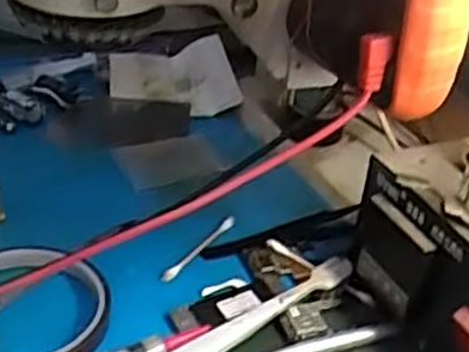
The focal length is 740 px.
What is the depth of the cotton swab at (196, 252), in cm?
43.0
